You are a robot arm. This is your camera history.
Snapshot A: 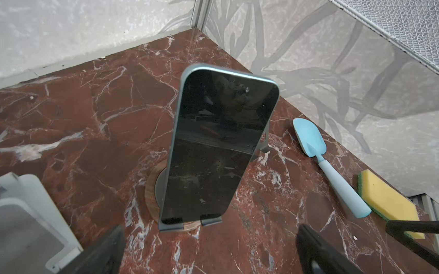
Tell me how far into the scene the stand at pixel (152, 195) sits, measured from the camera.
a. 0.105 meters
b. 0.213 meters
b. 0.213 meters
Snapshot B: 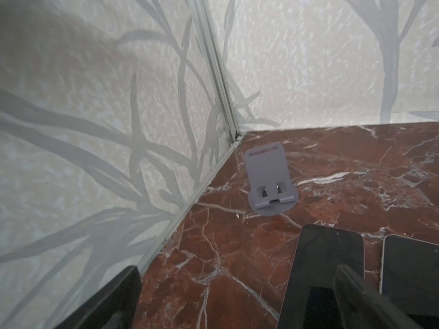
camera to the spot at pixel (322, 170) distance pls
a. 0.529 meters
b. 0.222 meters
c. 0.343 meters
c. 0.343 meters
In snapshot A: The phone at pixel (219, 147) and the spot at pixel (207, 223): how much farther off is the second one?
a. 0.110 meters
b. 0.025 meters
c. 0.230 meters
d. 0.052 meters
d. 0.052 meters
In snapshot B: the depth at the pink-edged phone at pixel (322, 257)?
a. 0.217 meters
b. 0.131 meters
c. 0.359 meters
a. 0.217 meters
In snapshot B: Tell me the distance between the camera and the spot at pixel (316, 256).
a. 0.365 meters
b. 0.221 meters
b. 0.221 meters
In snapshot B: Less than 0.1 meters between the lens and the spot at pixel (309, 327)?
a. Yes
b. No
b. No
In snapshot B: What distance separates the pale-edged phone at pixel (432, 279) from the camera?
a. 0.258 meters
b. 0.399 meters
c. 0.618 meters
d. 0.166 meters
d. 0.166 meters
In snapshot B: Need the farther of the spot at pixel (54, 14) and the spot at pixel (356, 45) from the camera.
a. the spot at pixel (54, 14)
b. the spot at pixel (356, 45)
b. the spot at pixel (356, 45)
